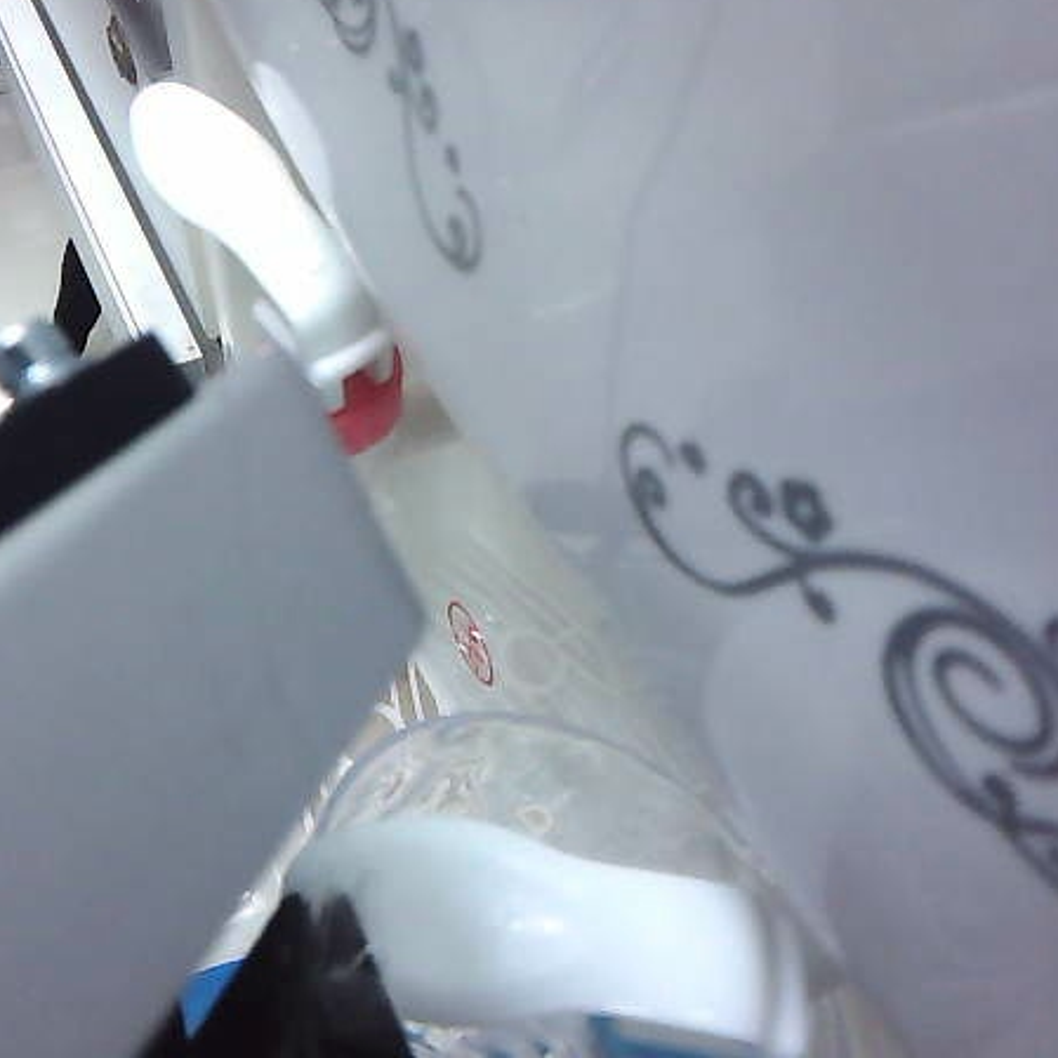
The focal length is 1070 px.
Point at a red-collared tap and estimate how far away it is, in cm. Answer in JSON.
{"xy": [359, 399], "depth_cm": 16.8}
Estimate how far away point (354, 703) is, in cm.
6.3
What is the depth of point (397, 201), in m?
0.118
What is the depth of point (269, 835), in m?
0.054
